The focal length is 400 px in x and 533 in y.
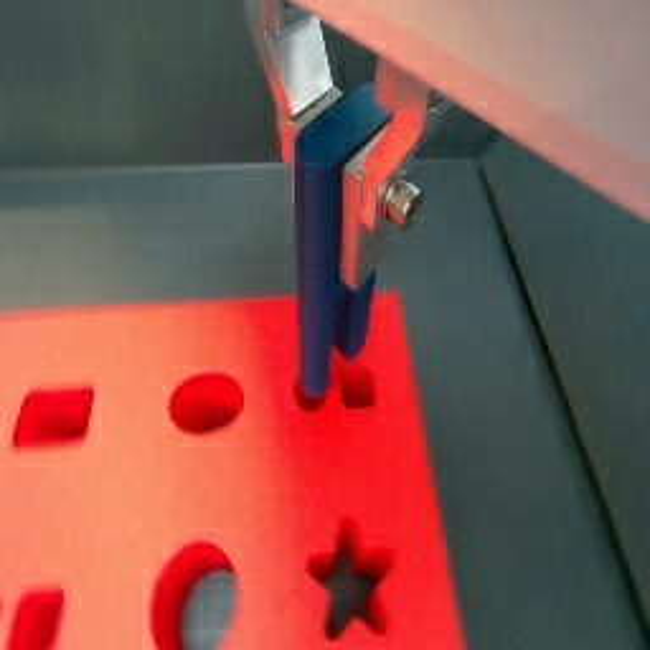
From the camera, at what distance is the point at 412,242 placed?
1.055ft

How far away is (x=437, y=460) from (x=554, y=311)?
0.12m

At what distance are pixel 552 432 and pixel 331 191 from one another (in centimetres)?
21.6

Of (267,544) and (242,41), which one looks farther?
(242,41)

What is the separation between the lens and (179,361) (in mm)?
210

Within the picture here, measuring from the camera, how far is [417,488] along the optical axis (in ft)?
0.61

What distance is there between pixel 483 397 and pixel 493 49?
22.6 cm

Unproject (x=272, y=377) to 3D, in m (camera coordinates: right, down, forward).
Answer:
(-0.024, 0.021, 0.209)

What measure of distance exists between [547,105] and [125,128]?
0.35 meters

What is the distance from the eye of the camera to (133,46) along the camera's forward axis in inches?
11.72

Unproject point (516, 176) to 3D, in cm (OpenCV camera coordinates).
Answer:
(16.4, -9.2, 32.4)

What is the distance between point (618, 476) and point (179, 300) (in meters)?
0.29

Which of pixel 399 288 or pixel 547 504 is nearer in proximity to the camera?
pixel 547 504

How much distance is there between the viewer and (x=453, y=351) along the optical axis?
27.8 cm

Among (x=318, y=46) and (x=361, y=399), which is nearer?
(x=318, y=46)

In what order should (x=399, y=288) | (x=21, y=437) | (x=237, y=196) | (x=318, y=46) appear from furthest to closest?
(x=237, y=196), (x=399, y=288), (x=21, y=437), (x=318, y=46)

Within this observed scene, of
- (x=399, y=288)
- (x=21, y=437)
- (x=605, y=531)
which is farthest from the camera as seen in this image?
(x=399, y=288)

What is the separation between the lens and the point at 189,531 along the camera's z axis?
0.17m

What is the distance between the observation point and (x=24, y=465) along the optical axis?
0.601 ft

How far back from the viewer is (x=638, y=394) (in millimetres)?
226

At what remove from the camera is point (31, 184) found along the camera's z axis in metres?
0.34

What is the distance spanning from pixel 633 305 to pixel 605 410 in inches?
1.99

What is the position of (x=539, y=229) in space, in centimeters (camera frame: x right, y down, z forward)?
(16.7, -5.4, 29.7)
